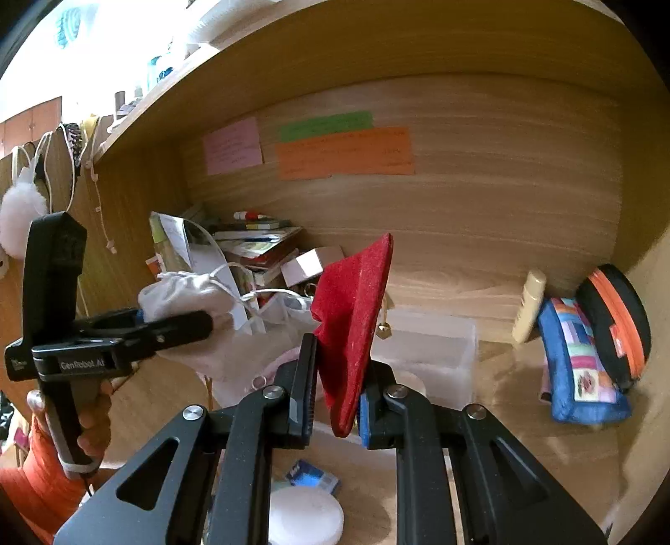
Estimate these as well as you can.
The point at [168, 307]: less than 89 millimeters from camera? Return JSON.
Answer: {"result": false}
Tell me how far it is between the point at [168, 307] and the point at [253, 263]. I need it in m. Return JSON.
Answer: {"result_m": 0.222}
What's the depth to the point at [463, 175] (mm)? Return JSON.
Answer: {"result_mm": 274}
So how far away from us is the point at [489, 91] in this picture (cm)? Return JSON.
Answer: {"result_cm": 20.1}
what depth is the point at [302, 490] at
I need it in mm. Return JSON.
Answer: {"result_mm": 157}
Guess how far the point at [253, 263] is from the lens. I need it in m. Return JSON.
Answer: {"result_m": 0.356}
